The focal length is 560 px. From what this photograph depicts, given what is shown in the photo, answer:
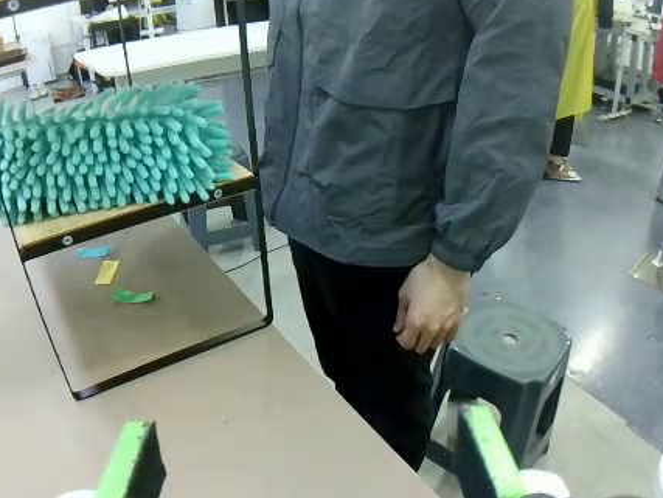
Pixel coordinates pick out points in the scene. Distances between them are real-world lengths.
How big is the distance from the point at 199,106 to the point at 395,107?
0.224 metres

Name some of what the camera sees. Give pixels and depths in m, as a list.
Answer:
- person (409, 67): 0.551 m

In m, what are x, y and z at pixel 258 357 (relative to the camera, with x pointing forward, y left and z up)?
(0.512, 0.068, -0.101)

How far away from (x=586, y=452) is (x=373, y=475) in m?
1.169

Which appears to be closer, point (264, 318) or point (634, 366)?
point (264, 318)

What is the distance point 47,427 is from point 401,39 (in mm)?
499

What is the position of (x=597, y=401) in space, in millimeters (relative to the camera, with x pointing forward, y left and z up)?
(1460, -777, -431)

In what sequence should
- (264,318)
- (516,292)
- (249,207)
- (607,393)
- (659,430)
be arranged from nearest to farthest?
(264,318)
(659,430)
(607,393)
(516,292)
(249,207)

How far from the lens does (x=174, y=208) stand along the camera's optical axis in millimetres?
441

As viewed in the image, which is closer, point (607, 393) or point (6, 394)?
point (6, 394)

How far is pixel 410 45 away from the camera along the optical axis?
1.769 feet

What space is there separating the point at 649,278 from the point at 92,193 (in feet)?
7.025

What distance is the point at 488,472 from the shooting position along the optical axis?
0.112m

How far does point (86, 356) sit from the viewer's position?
0.511m

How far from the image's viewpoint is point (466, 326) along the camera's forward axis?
47.64 inches

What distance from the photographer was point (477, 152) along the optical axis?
50.4cm

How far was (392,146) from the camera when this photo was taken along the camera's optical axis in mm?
598

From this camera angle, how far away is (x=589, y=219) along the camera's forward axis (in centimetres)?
239.6
